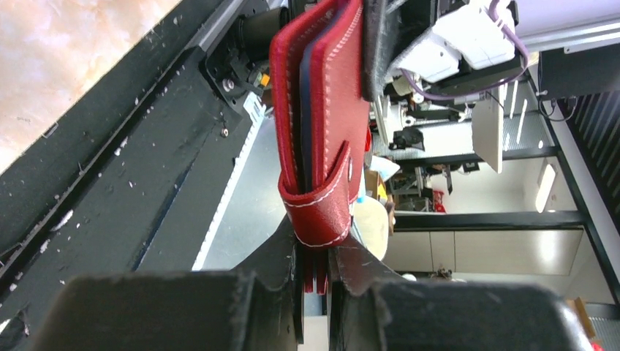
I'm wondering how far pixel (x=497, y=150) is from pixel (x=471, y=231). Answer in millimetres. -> 3337 mm
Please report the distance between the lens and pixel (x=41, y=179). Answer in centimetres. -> 19.4 cm
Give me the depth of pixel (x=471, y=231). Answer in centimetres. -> 380.4 cm
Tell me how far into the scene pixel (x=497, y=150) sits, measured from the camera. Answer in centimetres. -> 86.2 cm
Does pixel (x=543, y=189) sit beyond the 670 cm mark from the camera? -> Nope
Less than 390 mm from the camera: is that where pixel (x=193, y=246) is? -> Yep
